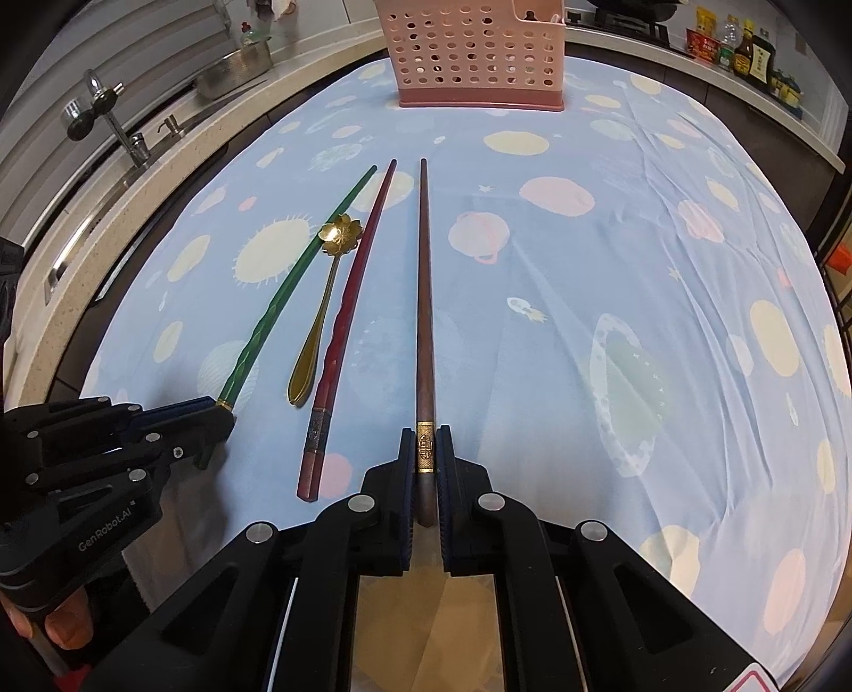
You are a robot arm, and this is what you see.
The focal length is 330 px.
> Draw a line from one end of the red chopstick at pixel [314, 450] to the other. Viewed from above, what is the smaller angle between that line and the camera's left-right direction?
80 degrees
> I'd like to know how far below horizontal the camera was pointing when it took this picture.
60 degrees
